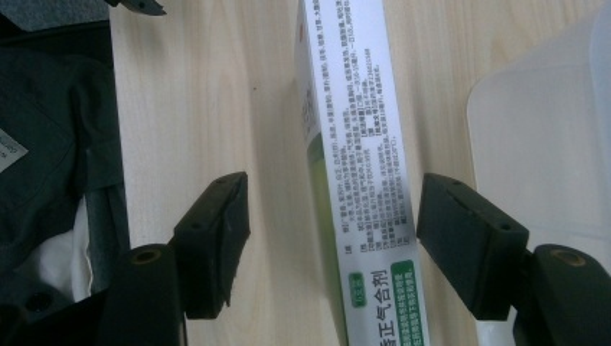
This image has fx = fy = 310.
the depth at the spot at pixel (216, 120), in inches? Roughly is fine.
Maybe 8in.

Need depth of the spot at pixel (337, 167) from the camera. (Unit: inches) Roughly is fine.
Around 4in.

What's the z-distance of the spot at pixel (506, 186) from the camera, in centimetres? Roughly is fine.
Depth: 20cm.

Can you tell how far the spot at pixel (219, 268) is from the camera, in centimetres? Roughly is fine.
About 7cm.

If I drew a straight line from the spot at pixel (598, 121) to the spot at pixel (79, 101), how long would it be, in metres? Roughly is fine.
Somewhere around 0.40m.

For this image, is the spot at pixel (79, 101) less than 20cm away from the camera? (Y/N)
N.

